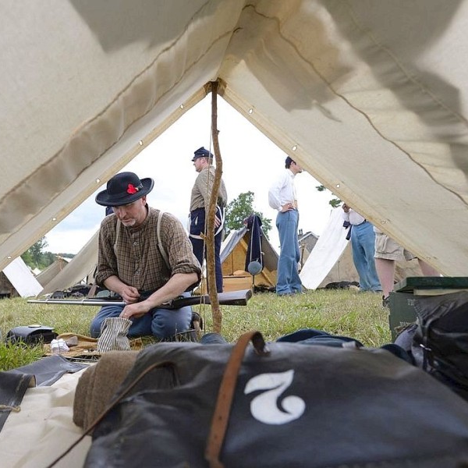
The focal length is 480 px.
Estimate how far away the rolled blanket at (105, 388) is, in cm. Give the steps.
Edge pixels: (134, 350), (83, 430)
True size ≈ 18.4 cm
Size in the image = √((134 - 83)² + (430 - 350)²) = 95 px
Distance = focal length × true size / size in the image = 480 × 18.4 / 95 = 93.0 cm
